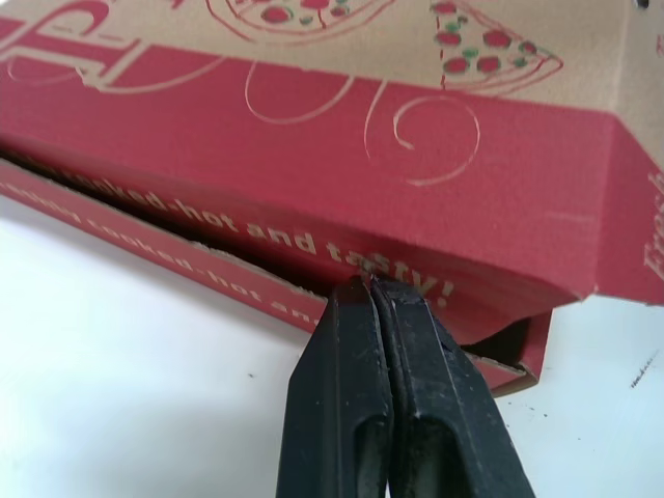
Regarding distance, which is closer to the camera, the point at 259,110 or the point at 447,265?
the point at 447,265

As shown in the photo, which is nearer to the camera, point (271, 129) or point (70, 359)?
point (271, 129)

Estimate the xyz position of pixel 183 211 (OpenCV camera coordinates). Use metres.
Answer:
(-0.043, -0.012, 0.119)

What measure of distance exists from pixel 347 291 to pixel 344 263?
1.3 cm

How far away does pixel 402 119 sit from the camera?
0.098 meters

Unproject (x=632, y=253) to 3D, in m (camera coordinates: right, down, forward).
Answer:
(0.059, 0.000, 0.079)

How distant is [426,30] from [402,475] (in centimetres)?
11.3

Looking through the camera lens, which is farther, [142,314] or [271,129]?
[142,314]

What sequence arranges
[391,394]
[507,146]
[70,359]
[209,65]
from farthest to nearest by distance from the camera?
[70,359]
[209,65]
[507,146]
[391,394]

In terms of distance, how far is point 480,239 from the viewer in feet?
0.255

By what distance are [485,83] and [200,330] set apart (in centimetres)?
13.3

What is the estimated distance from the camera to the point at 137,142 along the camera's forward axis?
0.351 feet

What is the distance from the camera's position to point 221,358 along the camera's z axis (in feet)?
0.530

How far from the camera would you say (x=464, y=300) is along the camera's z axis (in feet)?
0.295

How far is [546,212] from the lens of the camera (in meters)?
0.079

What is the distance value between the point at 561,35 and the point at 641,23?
0.079ft

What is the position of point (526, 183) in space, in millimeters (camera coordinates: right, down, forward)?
(40, -14, 83)

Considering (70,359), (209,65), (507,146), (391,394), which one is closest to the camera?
(391,394)

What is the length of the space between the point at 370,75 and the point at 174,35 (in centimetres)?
7.0

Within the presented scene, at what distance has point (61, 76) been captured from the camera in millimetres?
127

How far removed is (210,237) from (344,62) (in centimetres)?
6.5

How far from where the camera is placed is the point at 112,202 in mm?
140

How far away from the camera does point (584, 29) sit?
10.7 centimetres
